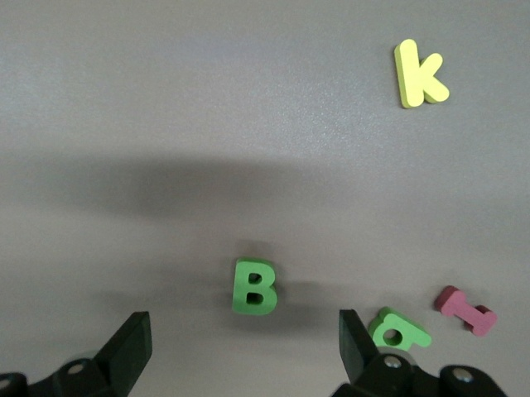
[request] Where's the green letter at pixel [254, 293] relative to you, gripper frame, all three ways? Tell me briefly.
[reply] Go 0.2 in to the right, 0.1 in up and 0.9 in forward.
